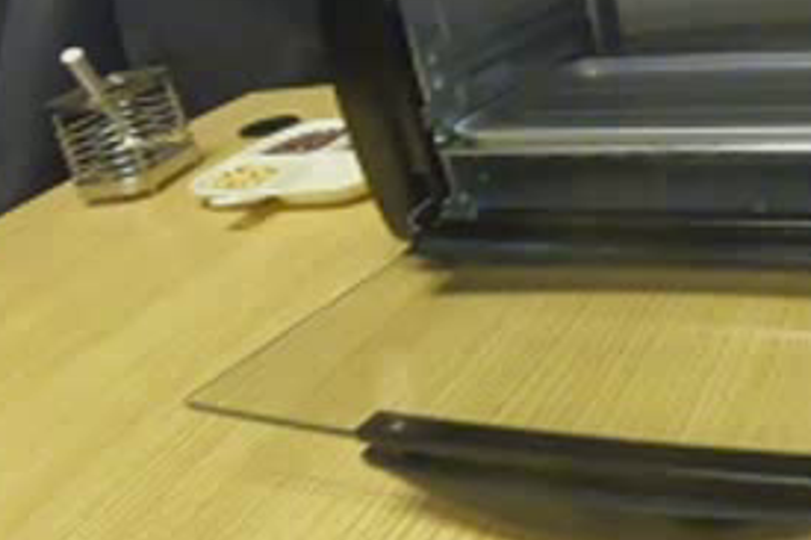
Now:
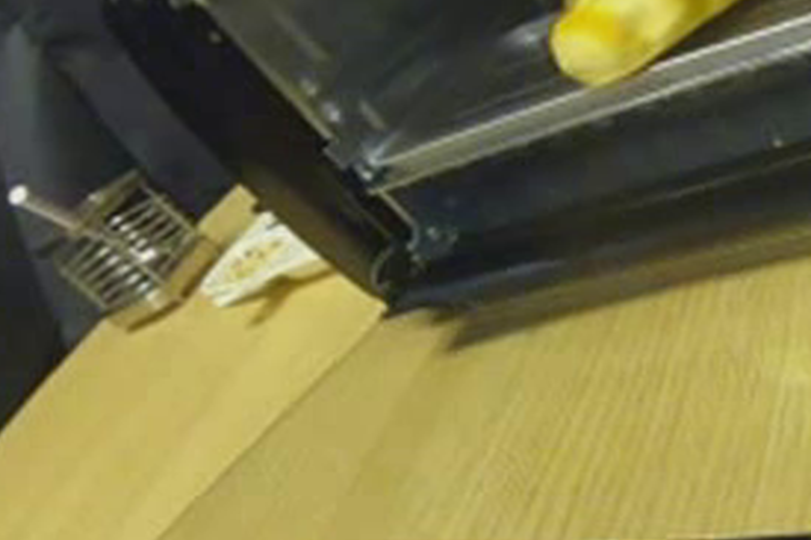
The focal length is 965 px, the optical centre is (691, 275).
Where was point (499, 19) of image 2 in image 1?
[566, 48]
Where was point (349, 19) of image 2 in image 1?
[471, 13]
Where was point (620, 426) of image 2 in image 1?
[580, 376]
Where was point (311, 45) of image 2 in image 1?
[444, 26]
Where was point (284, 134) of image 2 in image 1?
[394, 86]
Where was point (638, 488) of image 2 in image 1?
[588, 418]
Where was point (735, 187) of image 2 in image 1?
[720, 231]
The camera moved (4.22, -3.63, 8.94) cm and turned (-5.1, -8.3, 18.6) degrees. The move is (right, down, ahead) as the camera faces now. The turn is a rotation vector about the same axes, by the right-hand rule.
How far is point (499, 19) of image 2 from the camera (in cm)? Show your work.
Match in image 1: (566, 48)
Lens distortion: too large to triangulate
Depth by eye ≈ 45.7 cm
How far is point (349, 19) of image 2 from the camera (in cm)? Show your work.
Match in image 1: (471, 13)
Lens distortion: too large to triangulate
Depth by eye ≈ 35.7 cm
